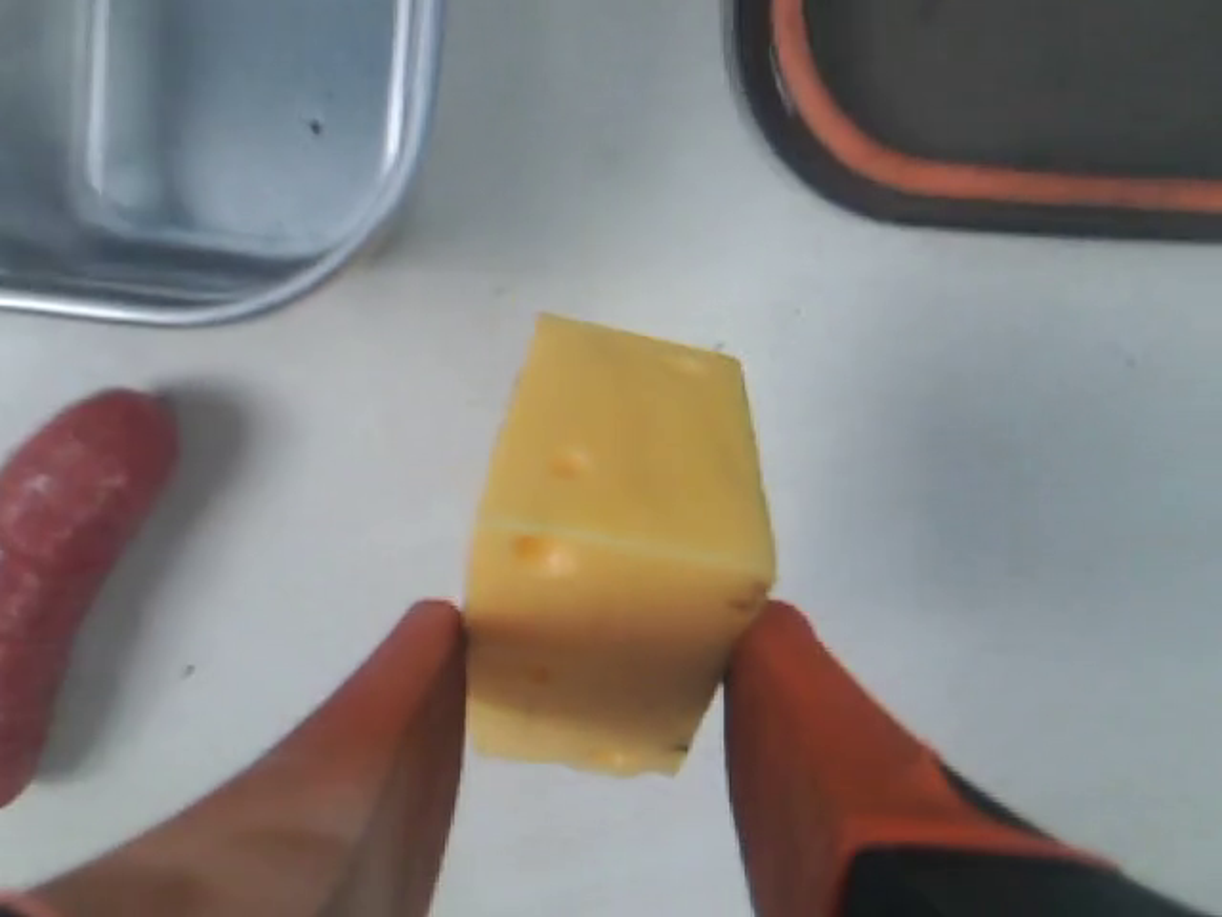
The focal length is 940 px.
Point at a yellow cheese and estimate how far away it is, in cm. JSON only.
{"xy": [621, 554], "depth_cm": 10.3}
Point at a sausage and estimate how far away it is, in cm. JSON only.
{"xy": [83, 482], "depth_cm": 18.1}
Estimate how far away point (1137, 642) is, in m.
0.22
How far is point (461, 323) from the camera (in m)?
0.20
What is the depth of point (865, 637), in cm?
21.9
